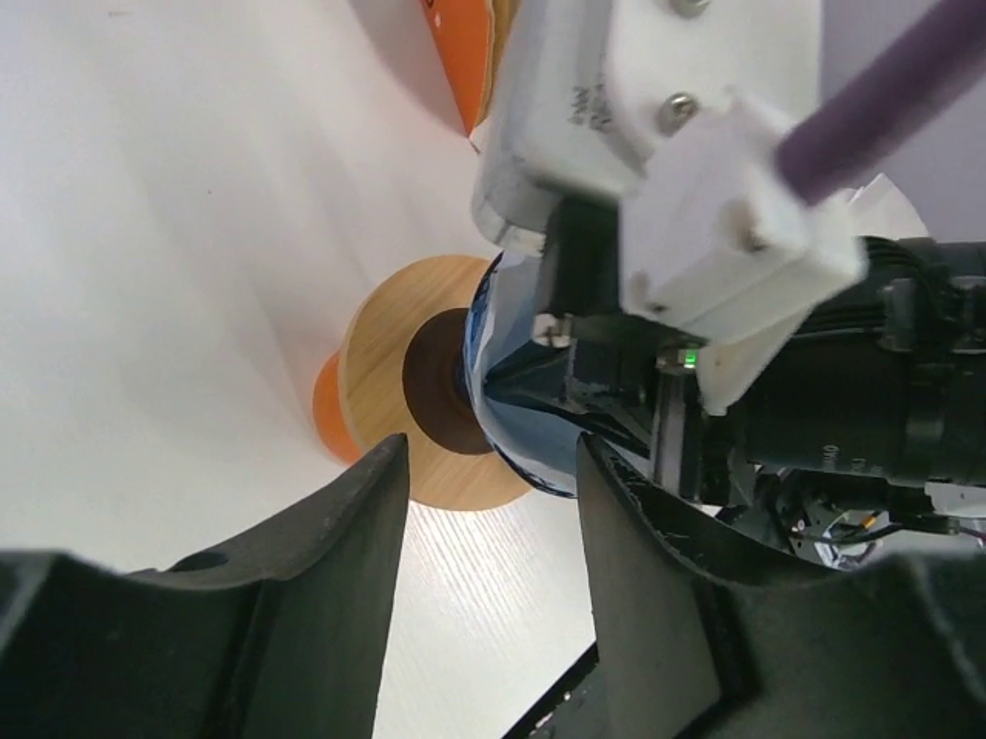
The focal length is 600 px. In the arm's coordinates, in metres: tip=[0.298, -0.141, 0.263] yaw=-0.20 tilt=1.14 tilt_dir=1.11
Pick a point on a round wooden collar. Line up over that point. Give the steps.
Round wooden collar: pixel (361, 401)
Where the gripper would land: (289, 473)
Error right in the picture ≈ 0.003 m
Error up in the picture ≈ 0.027 m
Picture right, in the arm's axes = (cos(yaw), sin(yaw)) = (cos(-0.20), sin(-0.20)) = (0.980, -0.199)
Picture up, in the arm's axes = (-sin(yaw), cos(yaw)) = (0.199, 0.980)
Move = error right × picture right + error up × picture up = 0.003 × (0.980, -0.199) + 0.027 × (0.199, 0.980) = (0.008, 0.026) m
New position = tip + move = (0.298, -0.141) + (0.008, 0.026) = (0.306, -0.115) m
Distance to move = √(0.008² + 0.026²) = 0.027 m
Already lined up (within 0.02 m)? 0.027 ≥ 0.02, so no
